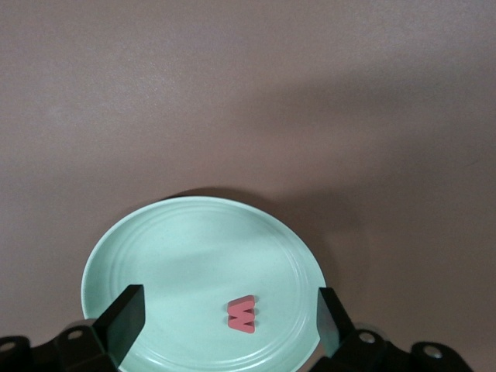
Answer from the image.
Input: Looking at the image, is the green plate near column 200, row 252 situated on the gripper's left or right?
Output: left
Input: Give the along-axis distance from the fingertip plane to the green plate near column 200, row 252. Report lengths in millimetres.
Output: 88
